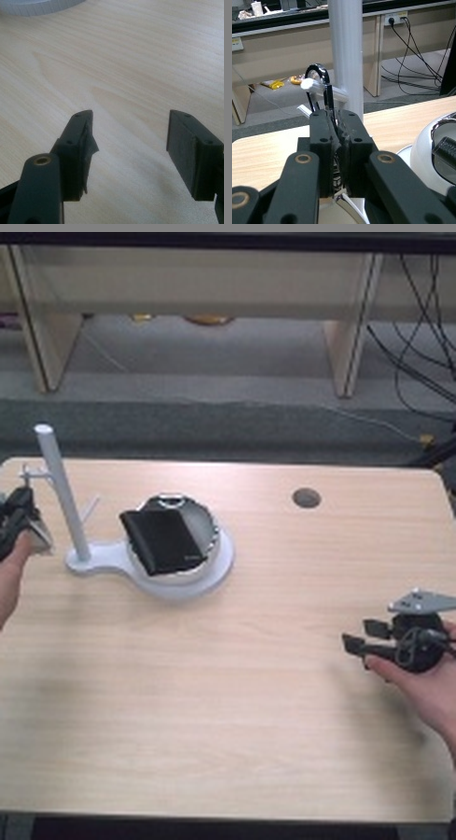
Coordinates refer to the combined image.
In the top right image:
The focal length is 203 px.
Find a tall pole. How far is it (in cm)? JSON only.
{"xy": [347, 46], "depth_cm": 12.4}
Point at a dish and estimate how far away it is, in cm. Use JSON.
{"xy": [431, 140], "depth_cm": 21.8}
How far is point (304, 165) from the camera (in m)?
0.067
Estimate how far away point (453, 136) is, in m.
0.241
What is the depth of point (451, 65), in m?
1.266
